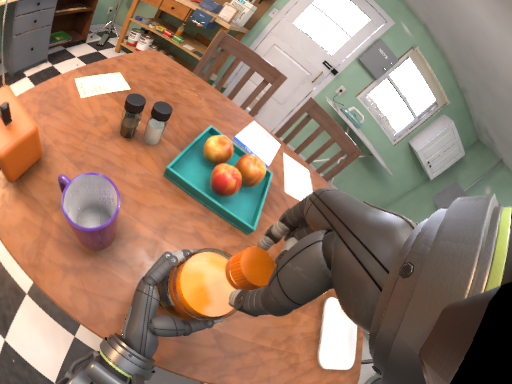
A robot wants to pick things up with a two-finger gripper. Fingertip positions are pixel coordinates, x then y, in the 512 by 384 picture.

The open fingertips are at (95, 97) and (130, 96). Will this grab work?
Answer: No

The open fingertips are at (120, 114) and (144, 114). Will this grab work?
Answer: Yes

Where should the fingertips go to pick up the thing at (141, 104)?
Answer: [[118, 108], [146, 114]]

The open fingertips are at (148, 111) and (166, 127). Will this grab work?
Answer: Yes

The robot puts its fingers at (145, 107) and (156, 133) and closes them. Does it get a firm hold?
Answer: No

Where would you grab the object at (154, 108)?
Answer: [[145, 114], [172, 123]]

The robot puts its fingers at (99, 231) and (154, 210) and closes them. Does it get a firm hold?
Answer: No

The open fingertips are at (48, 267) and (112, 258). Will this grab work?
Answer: No

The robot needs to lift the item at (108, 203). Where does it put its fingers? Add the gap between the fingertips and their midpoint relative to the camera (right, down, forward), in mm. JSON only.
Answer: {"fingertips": [[70, 233], [120, 223]], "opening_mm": 90, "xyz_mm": [-251, 57, 240]}

